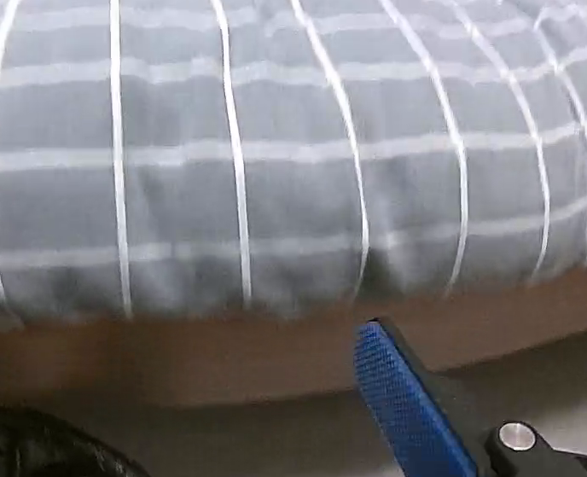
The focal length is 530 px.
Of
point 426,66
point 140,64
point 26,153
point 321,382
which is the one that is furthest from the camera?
point 321,382

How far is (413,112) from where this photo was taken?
0.217 meters

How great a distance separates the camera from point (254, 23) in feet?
0.744

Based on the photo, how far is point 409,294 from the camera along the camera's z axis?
0.765 ft

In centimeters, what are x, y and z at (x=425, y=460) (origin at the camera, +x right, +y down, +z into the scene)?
(2.6, 4.0, 8.8)

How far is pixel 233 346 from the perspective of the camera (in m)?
0.301

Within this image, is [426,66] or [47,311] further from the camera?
[426,66]

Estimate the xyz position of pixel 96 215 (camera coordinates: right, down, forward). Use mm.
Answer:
(-71, -8, 180)

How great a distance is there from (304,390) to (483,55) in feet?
0.871

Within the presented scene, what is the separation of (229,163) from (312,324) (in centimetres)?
13.7

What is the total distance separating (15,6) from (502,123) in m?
0.237

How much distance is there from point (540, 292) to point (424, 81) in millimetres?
211

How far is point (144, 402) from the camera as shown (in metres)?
0.365

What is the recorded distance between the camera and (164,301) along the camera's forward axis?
0.202 m

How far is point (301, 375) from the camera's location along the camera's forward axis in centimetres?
36.4

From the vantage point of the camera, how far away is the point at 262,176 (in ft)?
0.638

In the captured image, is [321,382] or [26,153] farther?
[321,382]

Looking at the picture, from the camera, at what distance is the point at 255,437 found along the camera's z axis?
629mm

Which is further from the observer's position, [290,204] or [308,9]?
[308,9]

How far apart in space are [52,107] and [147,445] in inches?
20.71

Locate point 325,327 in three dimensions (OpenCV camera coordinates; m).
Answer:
(0.020, 0.051, 0.304)

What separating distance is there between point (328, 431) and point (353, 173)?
1.712 feet

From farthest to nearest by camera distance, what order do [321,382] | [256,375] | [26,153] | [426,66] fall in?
[321,382] > [256,375] > [426,66] > [26,153]
